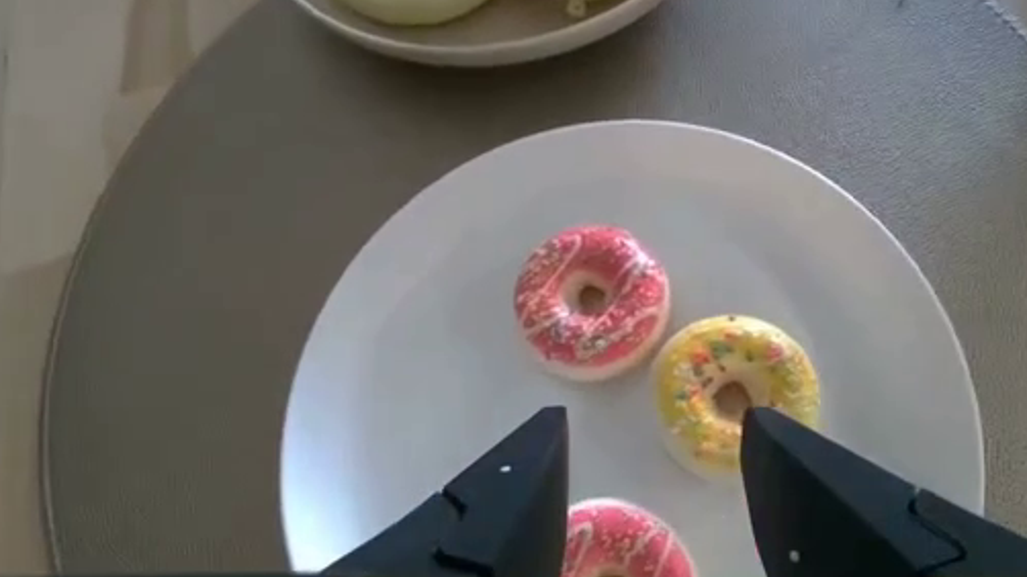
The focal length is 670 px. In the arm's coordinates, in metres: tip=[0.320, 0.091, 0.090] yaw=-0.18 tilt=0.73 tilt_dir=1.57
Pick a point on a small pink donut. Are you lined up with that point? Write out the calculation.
Small pink donut: at (588, 338)
Where the gripper would land if lowered straight down: (689, 488)
Offset right in the image: about -0.028 m
Offset up in the image: about 0.042 m
Image right, in the arm's axes = (cos(yaw), sin(yaw)) = (cos(-0.18), sin(-0.18)) = (0.984, -0.179)
Image up, in the arm's axes = (-sin(yaw), cos(yaw)) = (0.179, 0.984)
Move = offset right * image right + offset up * image up = -0.028 * (0.984, -0.179) + 0.042 * (0.179, 0.984) = (-0.020, 0.046) m
Target = tip + move = (0.320, 0.091) + (-0.020, 0.046) = (0.300, 0.137) m
Distance to move = sqrt((-0.020)^2 + 0.046^2) = 0.050 m
Lined up (within 0.02 m)? 0.050 >= 0.02, so no
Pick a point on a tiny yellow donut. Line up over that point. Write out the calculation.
Tiny yellow donut: at (729, 354)
Where the gripper would land if lowered straight down: (689, 488)
Offset right in the image: about 0.013 m
Offset up in the image: about 0.034 m
Image right, in the arm's axes = (cos(yaw), sin(yaw)) = (cos(-0.18), sin(-0.18)) = (0.984, -0.179)
Image up, in the arm's axes = (-sin(yaw), cos(yaw)) = (0.179, 0.984)
Move = offset right * image right + offset up * image up = 0.013 * (0.984, -0.179) + 0.034 * (0.179, 0.984) = (0.019, 0.031) m
Target = tip + move = (0.320, 0.091) + (0.019, 0.031) = (0.339, 0.122) m
Distance to move = sqrt(0.019^2 + 0.031^2) = 0.036 m
Lined up before the move (within 0.02 m)? 0.036 >= 0.02, so no
